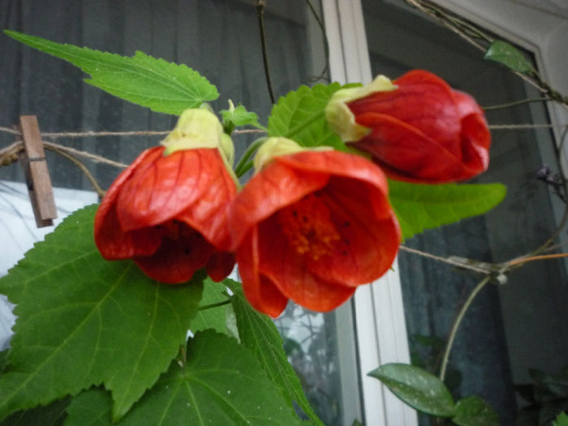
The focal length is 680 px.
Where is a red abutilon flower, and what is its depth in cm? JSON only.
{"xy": [311, 227], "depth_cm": 24.8}
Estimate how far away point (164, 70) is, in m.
0.32
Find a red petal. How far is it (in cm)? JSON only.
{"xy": [180, 194], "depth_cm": 21.7}
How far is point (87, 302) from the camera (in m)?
0.26
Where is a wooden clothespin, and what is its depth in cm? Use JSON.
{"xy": [37, 172], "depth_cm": 37.5}
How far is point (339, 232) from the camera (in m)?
0.25
